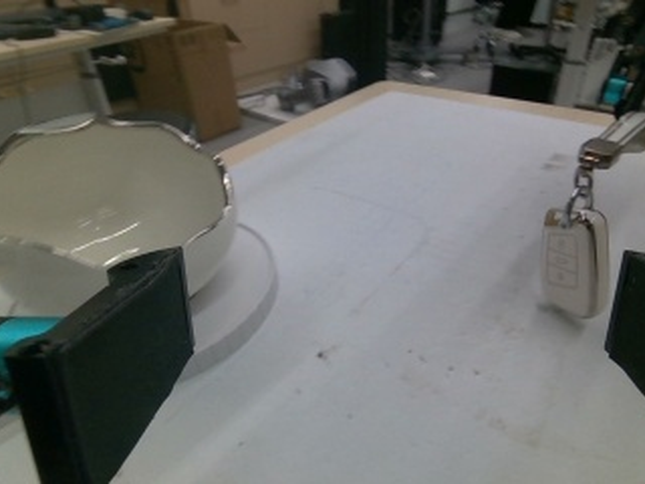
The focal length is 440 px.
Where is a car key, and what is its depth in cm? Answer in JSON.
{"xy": [575, 255], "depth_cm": 24.9}
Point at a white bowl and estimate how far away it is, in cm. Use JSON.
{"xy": [97, 190], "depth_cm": 28.2}
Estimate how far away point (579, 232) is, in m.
0.243
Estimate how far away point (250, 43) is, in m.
2.774
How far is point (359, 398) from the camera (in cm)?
23.3
